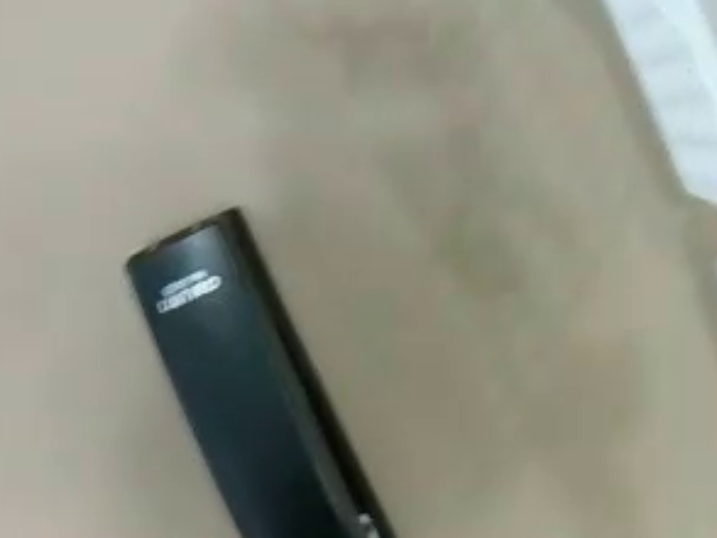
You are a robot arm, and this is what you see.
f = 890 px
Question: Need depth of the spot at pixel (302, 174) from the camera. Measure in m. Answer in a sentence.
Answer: I'd say 0.255 m.

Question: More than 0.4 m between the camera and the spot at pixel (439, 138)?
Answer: No.

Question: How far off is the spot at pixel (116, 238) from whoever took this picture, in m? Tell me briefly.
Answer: Around 0.257 m.

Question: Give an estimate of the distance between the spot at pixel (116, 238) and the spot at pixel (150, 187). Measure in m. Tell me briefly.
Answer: Estimated: 0.018 m.

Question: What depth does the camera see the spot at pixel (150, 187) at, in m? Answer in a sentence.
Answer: It's about 0.255 m away.

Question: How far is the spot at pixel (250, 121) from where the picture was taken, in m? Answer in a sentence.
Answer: The camera is 0.253 m from the spot at pixel (250, 121).

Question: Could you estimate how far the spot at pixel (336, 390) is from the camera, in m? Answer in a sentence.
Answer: It's about 0.263 m away.

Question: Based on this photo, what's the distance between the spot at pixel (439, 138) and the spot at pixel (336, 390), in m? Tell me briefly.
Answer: Around 0.080 m, point to point.

